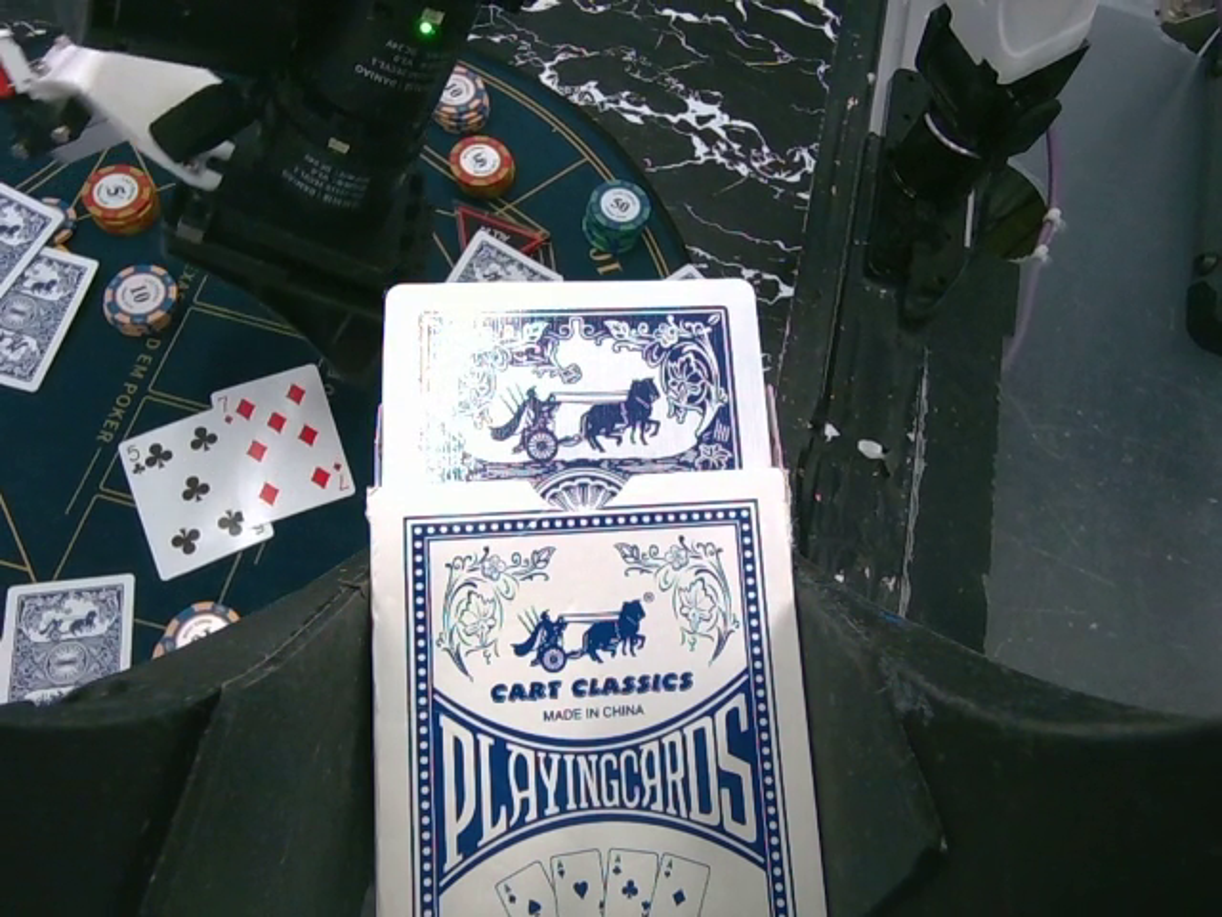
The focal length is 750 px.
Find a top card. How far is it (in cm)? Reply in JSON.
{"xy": [575, 390], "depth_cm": 12.3}
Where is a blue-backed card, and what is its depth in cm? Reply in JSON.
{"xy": [41, 304], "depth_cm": 44.4}
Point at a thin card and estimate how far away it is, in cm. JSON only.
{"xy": [489, 262], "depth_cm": 48.3}
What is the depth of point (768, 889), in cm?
7.3
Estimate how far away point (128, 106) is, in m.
0.269
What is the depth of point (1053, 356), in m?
0.532
